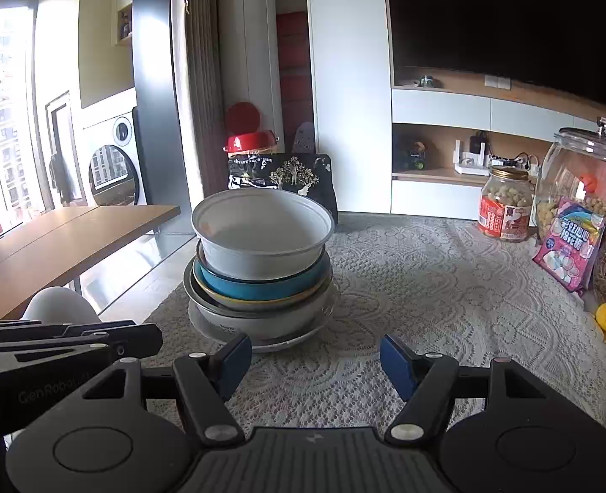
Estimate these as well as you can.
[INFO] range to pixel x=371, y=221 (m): 0.69
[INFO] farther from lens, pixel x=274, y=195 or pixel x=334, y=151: pixel x=334, y=151
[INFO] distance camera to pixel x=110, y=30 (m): 1.75
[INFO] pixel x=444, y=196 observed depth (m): 1.76
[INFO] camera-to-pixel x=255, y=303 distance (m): 0.29
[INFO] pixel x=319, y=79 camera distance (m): 1.67
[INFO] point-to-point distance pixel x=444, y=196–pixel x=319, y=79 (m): 1.02
